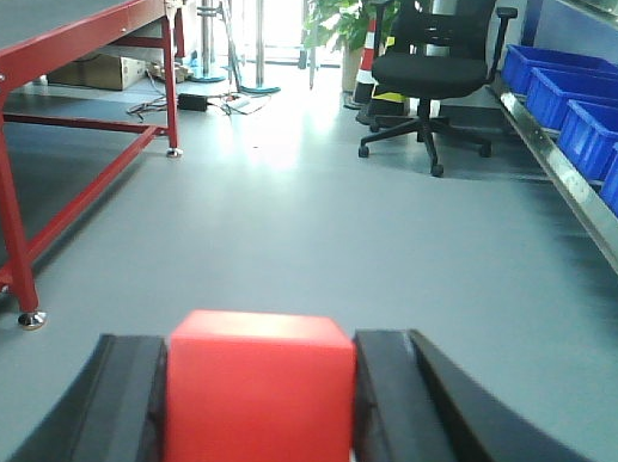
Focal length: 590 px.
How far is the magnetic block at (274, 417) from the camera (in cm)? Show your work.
Actual size ≈ 3.0 cm
Opposite edges: (167, 412), (350, 421)
Apparent size = √((350 − 167)² + (421 − 412)²) = 183 px
Depth = focal length × actual size / apparent size = 590 × 3.0 / 183 = 9.7 cm
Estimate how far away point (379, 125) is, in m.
3.126
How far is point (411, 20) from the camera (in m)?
2.848
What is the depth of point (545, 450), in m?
0.074
